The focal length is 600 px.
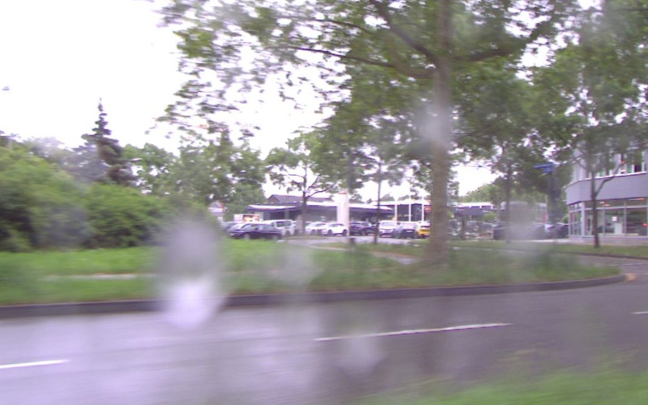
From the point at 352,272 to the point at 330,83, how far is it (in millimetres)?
9971

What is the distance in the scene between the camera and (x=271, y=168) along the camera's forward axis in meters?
64.1

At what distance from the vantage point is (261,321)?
1055 cm

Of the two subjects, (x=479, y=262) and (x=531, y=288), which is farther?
(x=479, y=262)

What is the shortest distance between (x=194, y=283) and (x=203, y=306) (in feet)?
1.58

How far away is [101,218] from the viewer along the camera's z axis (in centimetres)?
2512

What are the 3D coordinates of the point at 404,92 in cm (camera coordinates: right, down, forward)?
(284, -371, 2114)

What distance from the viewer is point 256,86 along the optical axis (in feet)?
53.8

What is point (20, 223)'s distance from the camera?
71.7 ft

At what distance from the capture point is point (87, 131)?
44.7 metres

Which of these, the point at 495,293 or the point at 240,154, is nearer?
the point at 495,293

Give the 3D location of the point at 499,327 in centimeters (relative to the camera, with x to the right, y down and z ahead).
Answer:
(221, 152, 745)

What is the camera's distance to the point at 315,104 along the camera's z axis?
20770 mm

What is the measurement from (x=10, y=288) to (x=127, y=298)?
1.58 meters

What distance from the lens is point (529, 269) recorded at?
1330 cm

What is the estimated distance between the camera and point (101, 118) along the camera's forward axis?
45.9 m

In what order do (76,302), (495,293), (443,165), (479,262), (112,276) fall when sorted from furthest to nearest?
(443,165) > (479,262) > (495,293) > (112,276) > (76,302)

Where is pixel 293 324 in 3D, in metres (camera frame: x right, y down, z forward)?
(-0.53, 2.10, 10.71)

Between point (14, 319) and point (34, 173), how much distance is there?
18354 mm

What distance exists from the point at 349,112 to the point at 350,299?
10.3 metres

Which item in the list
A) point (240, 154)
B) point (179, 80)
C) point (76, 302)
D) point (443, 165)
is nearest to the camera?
point (76, 302)

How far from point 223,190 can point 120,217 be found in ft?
85.0
